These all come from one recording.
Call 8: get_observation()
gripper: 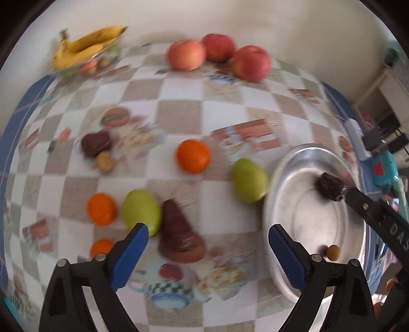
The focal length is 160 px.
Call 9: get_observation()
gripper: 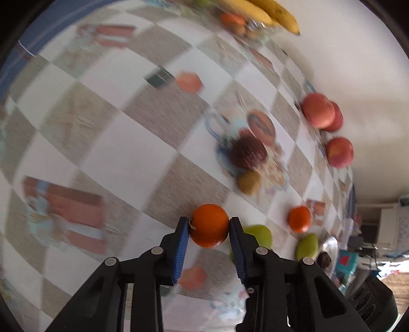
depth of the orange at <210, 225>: 4.5 inches
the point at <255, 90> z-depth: 7.1 inches
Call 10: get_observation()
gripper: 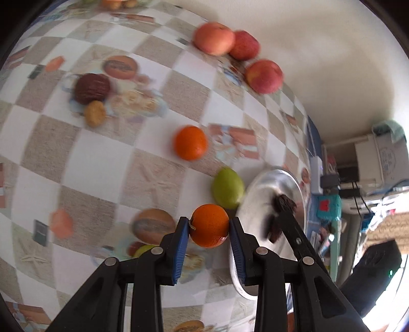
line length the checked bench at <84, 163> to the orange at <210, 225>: 5.2 inches
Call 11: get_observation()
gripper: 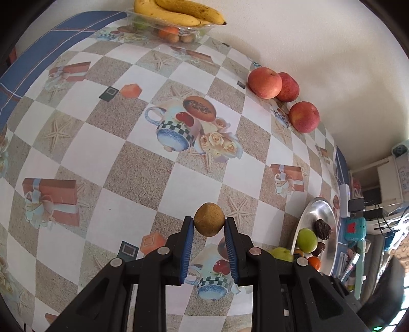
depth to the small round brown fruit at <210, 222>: 4.4 inches
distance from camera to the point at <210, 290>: 6.4 inches
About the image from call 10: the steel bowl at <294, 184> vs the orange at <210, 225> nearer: the orange
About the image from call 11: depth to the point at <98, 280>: 1.9 inches
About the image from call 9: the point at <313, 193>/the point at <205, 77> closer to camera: the point at <205, 77>
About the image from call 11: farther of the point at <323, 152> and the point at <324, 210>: the point at <323, 152>
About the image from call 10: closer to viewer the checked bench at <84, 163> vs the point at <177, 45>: the checked bench at <84, 163>
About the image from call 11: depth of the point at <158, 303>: 1.7 inches
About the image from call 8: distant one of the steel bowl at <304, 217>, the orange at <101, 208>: the steel bowl
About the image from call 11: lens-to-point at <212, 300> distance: 6.3 inches
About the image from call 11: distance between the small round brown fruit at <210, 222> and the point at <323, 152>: 18.2 inches
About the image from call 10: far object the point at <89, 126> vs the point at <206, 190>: the point at <206, 190>
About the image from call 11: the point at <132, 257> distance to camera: 5.4 inches
